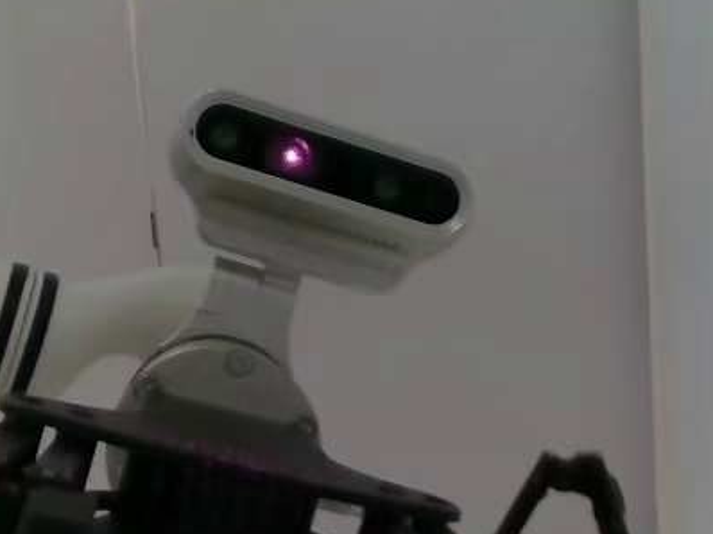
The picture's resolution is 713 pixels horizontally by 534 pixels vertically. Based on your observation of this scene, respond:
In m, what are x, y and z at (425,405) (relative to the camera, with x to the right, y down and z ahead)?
(0.051, 0.102, 0.789)

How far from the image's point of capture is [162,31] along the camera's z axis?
0.72m

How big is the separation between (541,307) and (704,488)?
0.18 m

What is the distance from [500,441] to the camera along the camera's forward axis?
31.73 inches

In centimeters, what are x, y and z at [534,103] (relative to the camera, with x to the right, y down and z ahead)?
(12.9, -11.9, 79.1)

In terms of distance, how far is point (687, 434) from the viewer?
0.80 meters

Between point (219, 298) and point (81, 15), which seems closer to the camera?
point (219, 298)

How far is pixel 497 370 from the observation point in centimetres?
80.0

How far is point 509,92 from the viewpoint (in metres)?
0.79

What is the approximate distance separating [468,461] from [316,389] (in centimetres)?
13.1

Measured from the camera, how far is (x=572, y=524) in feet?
2.71

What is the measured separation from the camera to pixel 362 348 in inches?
30.46

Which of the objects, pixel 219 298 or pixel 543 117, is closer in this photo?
pixel 219 298

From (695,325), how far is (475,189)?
0.19 meters

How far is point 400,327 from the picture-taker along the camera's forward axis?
780 mm

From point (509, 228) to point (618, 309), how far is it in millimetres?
110

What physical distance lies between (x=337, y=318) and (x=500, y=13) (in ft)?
0.80

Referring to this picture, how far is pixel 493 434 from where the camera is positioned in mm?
804

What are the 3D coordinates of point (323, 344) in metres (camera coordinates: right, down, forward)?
(-0.024, 0.055, 0.766)

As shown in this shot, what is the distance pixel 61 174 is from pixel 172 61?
0.338 ft

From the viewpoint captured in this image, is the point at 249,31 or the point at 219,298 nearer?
the point at 219,298
